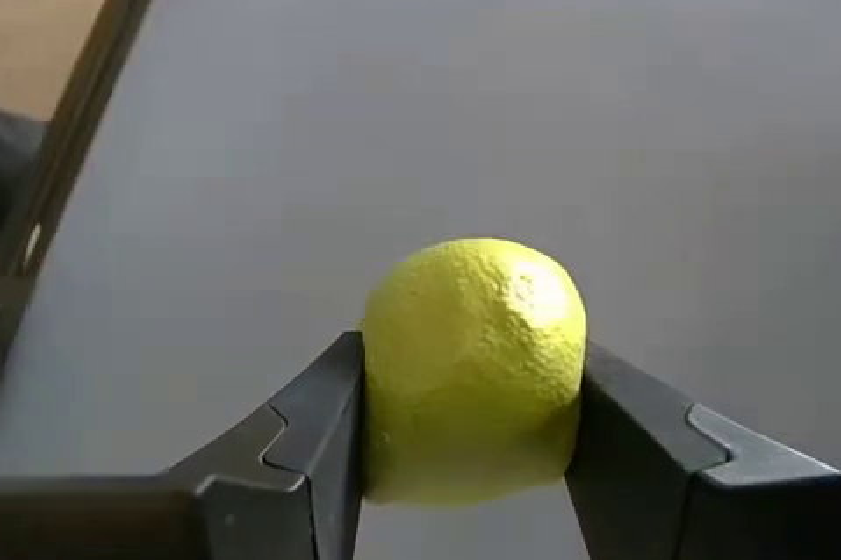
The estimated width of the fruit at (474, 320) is 3.2 cm.
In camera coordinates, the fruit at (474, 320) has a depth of 8.1 cm.
